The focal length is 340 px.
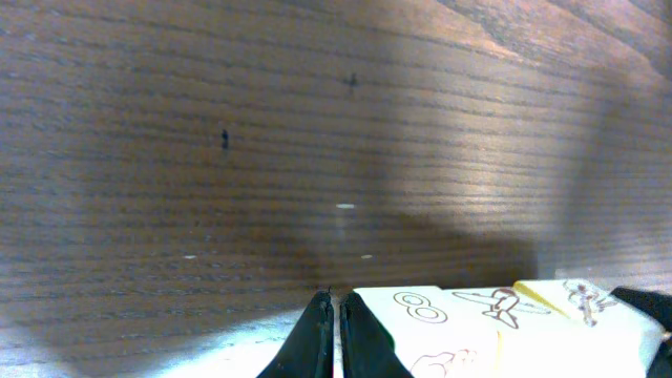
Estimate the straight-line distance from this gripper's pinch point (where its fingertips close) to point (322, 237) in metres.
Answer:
0.021

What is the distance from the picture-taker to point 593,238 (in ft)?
0.473

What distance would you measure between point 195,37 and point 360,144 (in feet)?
0.167

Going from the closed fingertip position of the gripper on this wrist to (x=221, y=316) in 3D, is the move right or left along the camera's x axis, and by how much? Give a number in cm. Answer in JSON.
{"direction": "left", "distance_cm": 3.1}

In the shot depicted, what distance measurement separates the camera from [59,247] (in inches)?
3.08

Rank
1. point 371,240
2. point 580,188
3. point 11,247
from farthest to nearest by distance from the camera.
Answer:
point 580,188 → point 371,240 → point 11,247

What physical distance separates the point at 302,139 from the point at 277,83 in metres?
0.016

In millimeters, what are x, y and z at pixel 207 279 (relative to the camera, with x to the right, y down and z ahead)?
(-35, 24, 91)

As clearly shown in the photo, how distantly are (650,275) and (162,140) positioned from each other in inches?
8.51

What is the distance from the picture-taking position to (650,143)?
0.149m

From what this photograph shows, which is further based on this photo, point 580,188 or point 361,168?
point 580,188

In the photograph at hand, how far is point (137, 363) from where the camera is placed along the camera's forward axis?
0.287 feet

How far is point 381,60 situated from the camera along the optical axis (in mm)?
100

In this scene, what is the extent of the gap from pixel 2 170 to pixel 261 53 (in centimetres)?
6.3

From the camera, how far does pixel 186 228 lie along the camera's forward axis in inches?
3.44

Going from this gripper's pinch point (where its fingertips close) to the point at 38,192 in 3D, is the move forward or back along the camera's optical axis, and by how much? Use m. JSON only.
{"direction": "back", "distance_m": 0.020}

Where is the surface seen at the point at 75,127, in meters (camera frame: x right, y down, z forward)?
(-0.060, -0.014, 0.076)

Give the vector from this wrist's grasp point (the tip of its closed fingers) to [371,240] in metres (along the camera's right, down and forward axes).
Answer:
(0.011, -0.018, 0.011)

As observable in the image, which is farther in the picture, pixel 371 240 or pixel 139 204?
pixel 371 240

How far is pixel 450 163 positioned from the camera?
11.3 cm

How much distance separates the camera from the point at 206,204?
0.289ft

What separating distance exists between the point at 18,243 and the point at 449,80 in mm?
122

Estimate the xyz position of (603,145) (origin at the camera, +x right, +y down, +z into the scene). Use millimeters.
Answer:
(108, -18, 138)

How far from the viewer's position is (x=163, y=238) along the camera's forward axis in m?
0.086

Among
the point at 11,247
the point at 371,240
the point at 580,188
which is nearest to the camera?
the point at 11,247

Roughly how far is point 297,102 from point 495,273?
0.312ft

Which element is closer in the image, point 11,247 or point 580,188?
point 11,247
